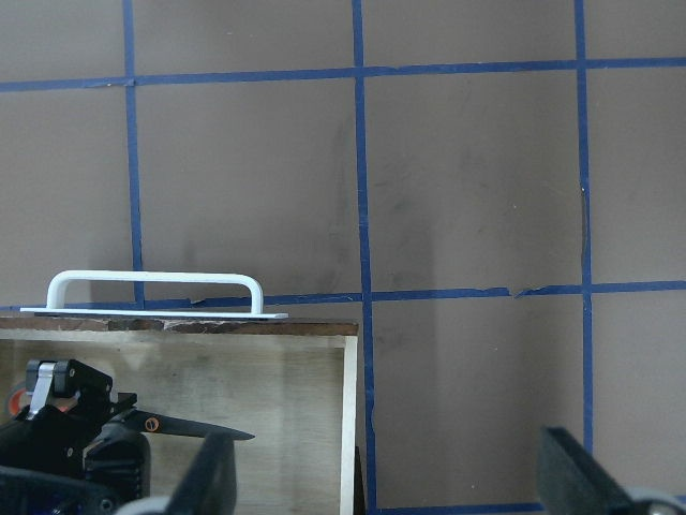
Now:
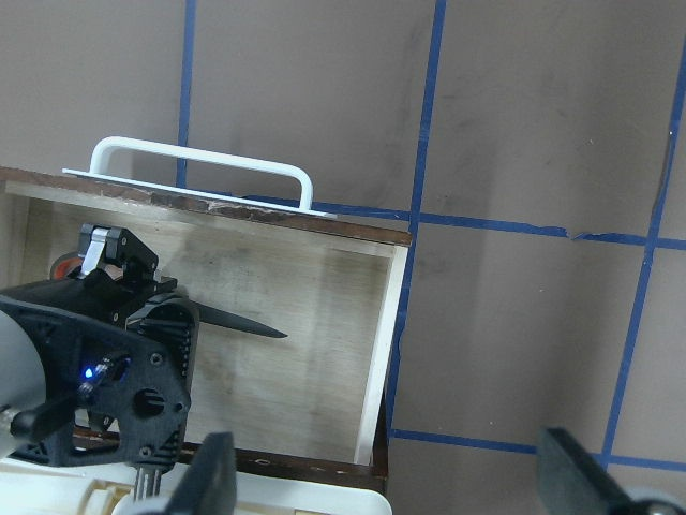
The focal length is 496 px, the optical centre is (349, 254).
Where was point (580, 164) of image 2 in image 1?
[509, 228]
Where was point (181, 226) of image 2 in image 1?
[141, 345]
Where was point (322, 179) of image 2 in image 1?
[274, 275]
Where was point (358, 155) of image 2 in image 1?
[305, 247]
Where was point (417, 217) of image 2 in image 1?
[369, 296]
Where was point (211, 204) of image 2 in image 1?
[166, 323]
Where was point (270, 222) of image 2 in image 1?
[224, 332]
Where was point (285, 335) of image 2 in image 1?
[253, 435]
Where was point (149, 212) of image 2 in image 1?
[108, 337]
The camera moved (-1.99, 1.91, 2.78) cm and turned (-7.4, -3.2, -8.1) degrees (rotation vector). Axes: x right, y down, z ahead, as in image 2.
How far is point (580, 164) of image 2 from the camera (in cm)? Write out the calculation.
Same point in image 1: (509, 228)
Lens distortion: small
With the camera's turn undone = (509, 228) rotated by (7.4, 3.2, 8.1) degrees = (549, 188)
Shift in x = 549 - 580 = -31 px
Pixels from centre = 549 - 349 = 200 px
Depth = (focal length * move right - pixels from centre * move ahead) / shift = (496 * (-1.99) - 200 * 2.78) / (-31) = (-987.04 - 556) / (-31) = -1543.04 / (-31) = 49.8 cm
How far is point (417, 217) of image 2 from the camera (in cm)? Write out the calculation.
Same point in image 1: (369, 296)
Lens distortion: small
With the camera's turn undone = (369, 296) rotated by (7.4, 3.2, 8.1) degrees = (395, 236)
Shift in x = 395 - 417 = -22 px
Pixels from centre = 395 - 349 = 46 px
Depth = (focal length * move right - pixels from centre * move ahead) / shift = (496 * (-1.99) - 46 * 2.78) / (-22) = (-987.04 - 127.88) / (-22) = -1114.92 / (-22) = 50.7 cm
